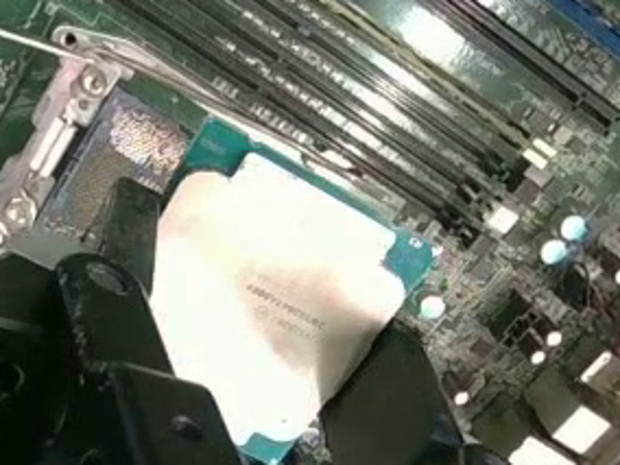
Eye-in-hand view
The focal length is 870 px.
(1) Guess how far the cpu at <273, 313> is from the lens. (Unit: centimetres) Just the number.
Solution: 14.5
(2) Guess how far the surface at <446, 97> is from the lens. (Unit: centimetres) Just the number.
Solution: 27.1
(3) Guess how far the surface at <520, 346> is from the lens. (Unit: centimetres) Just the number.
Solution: 30.2
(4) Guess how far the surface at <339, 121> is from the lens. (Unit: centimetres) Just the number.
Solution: 26.9
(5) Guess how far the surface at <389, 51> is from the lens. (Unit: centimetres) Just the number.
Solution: 26.5
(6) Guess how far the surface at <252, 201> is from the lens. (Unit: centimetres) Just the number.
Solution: 13.8
